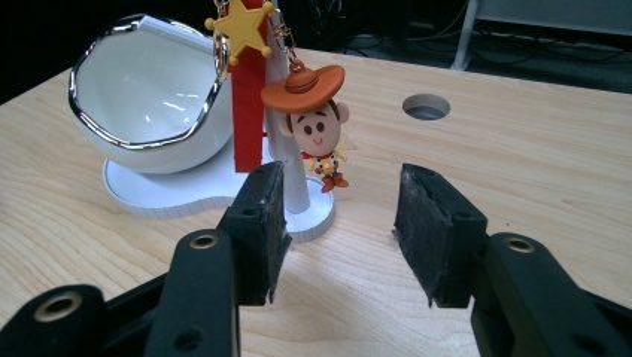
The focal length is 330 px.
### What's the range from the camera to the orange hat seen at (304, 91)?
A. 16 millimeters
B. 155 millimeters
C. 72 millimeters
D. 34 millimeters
B

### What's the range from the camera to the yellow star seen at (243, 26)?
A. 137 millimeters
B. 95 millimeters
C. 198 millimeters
A

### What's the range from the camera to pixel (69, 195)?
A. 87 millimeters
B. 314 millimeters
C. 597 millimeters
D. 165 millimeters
B

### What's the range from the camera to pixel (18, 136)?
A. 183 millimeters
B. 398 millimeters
B

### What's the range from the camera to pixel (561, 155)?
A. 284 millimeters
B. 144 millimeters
A

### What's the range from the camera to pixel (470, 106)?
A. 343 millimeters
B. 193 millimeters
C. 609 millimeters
A

